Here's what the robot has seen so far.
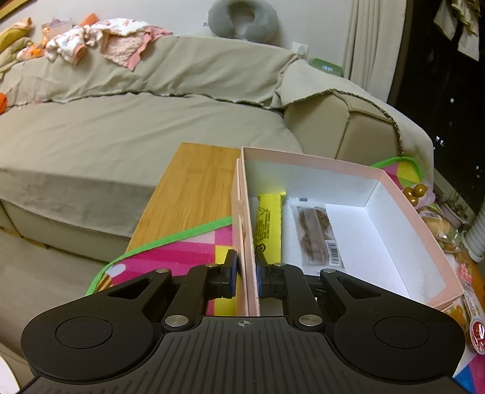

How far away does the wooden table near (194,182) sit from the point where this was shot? around 296 millimeters
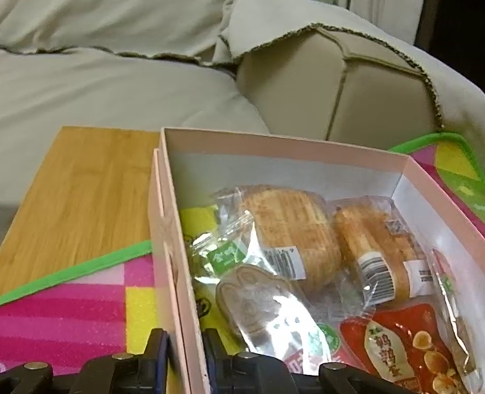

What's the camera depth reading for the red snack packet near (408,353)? around 190 millimeters
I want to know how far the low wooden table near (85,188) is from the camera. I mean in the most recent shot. around 293 millimeters
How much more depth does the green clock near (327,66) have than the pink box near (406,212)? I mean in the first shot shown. around 604 millimeters
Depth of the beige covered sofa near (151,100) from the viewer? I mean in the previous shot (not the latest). around 739 millimeters
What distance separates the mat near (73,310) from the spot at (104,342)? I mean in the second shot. around 25 millimeters
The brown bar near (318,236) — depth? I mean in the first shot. around 229 millimeters
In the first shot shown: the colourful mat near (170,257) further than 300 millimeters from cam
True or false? false
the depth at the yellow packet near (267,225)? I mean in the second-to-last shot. around 217 millimeters
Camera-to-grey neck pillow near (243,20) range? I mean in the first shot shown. around 808 millimeters
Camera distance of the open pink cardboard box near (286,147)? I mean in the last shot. around 251 millimeters
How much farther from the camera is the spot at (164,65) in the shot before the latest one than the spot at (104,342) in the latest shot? 613 millimeters
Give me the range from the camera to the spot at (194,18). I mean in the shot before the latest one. around 787 millimeters
